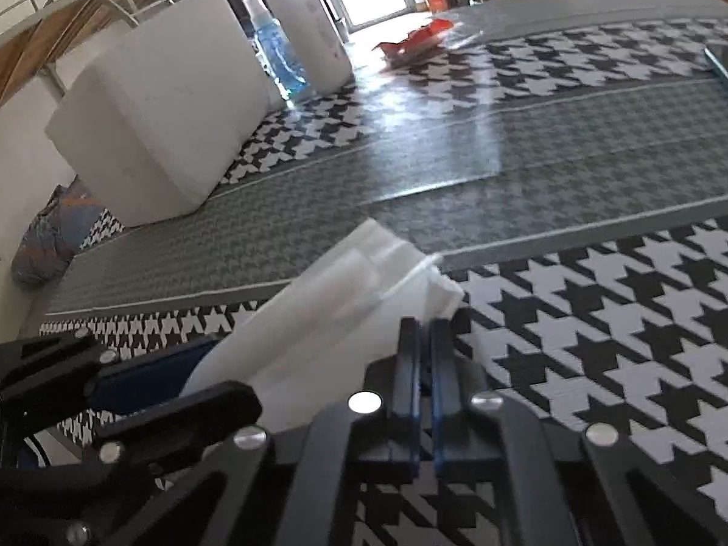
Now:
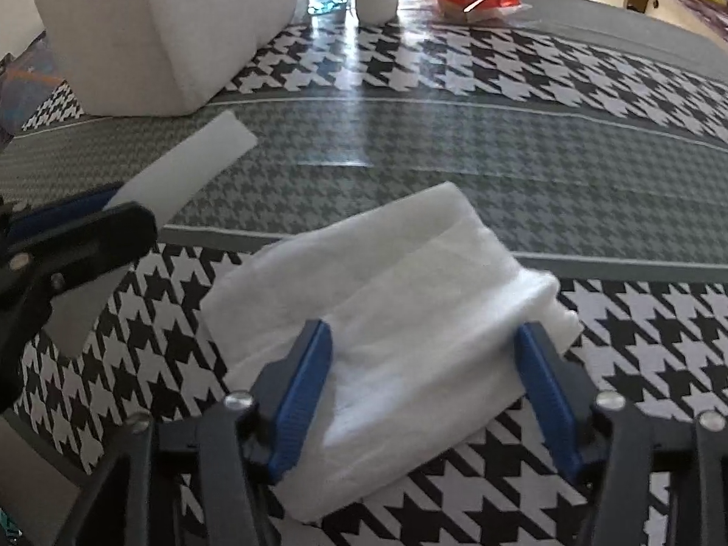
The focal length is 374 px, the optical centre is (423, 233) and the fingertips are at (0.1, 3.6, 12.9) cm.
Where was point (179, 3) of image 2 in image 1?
[161, 129]
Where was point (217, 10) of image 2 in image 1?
[193, 125]
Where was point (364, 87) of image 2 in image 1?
[317, 151]
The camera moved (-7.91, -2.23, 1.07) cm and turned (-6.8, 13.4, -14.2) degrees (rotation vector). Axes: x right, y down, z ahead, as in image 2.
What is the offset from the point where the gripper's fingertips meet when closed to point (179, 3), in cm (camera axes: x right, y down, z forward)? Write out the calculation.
Same point in image 1: (161, 129)
Lens distortion: too large to triangulate
Depth by eye ≈ 15.5 cm
Right of the camera ≈ -14.5 cm
Down from the camera ≈ -13.7 cm
From the fingertips = (right, down, depth) - fingertips = (-14.5, -13.7, 15.5) - (0.1, 3.6, 12.9) = (-14.6, -17.3, 2.6) cm
If I closed now, would that point be between the fingertips? no
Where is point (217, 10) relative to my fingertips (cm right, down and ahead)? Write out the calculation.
Same point in image 1: (193, 125)
Lens distortion: large, but it has little effect on this depth
Corrected for the turn = (193, 125) rotated by (6.8, -13.4, 14.2) degrees = (83, -33)
Shift in x = 83 - 217 = -134 px
Pixels from centre = 83 - 423 = -340 px
Depth = (focal length × move right - pixels from centre × move ahead) / shift = (374 × (-7.91) - (-340) × 1.07) / (-134) = (-2958.34 - (-363.8)) / (-134) = -2594.54 / (-134) = 19.4 cm
Right of the camera ≈ -14.2 cm
Down from the camera ≈ -15.3 cm
From the fingertips = (right, down, depth) - fingertips = (-14.2, -15.3, 19.4) - (0.1, 3.6, 12.9) = (-14.3, -18.9, 6.5) cm
If I closed now, would that point be between the fingertips? no
